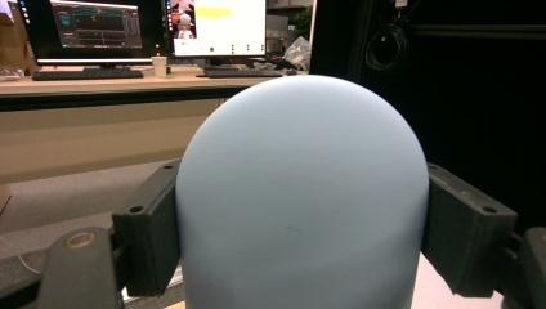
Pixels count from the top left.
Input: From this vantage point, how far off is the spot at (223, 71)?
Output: It's roughly 1.59 metres from the lens.
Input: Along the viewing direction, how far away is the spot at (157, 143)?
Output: Estimated at 1.53 metres.
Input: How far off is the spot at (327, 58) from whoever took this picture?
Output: Estimated at 1.22 metres.
